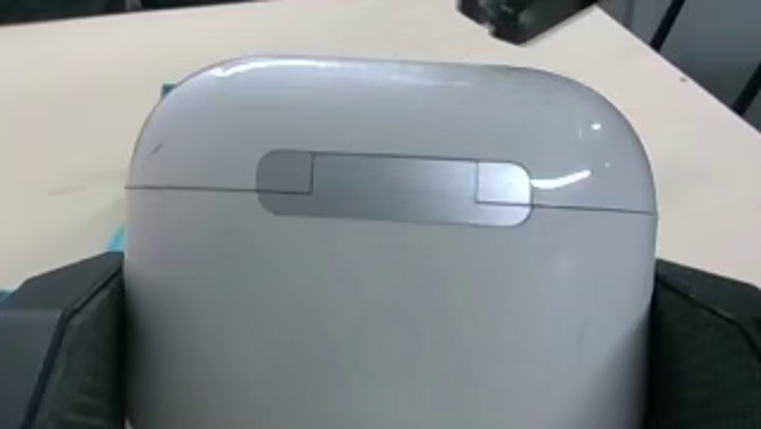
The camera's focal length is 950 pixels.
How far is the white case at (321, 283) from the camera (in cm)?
9.1
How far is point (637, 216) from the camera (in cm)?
8.9
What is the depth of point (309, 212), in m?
0.09
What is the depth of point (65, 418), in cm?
7.5
